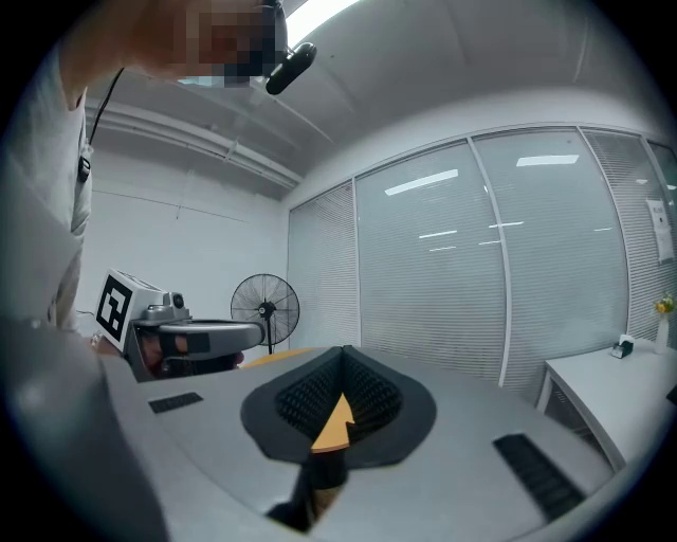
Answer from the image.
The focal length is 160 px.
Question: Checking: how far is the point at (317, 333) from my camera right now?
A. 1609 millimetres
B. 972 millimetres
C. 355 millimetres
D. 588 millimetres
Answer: A.

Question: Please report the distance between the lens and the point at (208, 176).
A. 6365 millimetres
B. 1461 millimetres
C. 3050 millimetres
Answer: B.

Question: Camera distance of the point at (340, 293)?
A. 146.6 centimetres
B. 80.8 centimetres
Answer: A.

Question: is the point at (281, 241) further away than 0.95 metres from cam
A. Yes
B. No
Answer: A.

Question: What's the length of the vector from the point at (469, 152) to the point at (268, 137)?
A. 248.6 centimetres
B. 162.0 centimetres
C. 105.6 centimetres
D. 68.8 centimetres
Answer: A.

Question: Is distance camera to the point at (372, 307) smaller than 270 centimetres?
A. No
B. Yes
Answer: B.

